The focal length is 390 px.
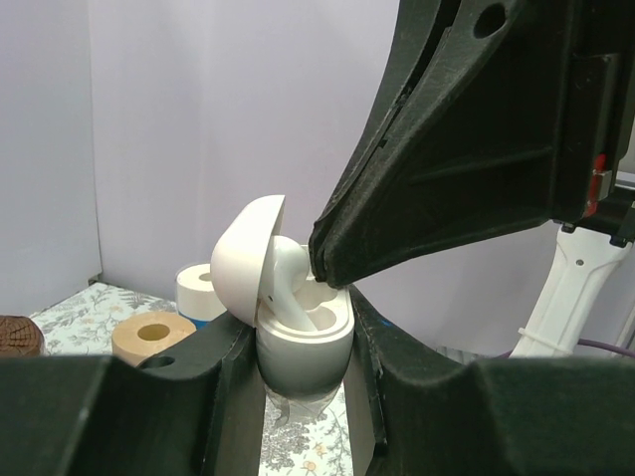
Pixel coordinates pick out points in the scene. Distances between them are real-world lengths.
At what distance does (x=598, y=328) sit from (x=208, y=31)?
2.751ft

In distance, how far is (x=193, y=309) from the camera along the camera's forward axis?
65.4 centimetres

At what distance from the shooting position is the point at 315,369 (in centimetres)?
8.9

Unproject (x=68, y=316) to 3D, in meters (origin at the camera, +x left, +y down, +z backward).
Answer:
(0.459, 0.144, -0.701)

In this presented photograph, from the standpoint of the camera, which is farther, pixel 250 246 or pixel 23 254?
pixel 23 254

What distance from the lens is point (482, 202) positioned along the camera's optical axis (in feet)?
0.427

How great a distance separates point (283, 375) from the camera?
0.300 feet

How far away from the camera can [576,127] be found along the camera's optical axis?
0.386 feet

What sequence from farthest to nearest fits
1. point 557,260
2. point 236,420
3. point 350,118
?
point 350,118 → point 557,260 → point 236,420

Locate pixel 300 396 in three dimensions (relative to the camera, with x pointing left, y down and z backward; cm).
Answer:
(0.4, 3.9, -9.5)

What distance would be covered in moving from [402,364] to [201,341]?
0.044 meters

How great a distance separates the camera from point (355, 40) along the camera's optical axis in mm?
617

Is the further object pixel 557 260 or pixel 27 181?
pixel 27 181

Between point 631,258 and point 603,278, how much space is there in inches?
11.94

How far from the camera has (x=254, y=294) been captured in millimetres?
86

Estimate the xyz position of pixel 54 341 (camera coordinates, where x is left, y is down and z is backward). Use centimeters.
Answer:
(43.5, 17.0, -62.8)

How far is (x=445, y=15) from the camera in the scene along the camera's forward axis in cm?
11.6

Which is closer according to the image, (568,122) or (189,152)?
(568,122)

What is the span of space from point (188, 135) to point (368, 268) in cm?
69.8

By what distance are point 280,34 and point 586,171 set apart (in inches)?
24.54

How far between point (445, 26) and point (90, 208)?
86.3 cm

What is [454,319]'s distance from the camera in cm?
72.7

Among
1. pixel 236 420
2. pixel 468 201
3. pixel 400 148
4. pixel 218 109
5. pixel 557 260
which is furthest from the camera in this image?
pixel 218 109
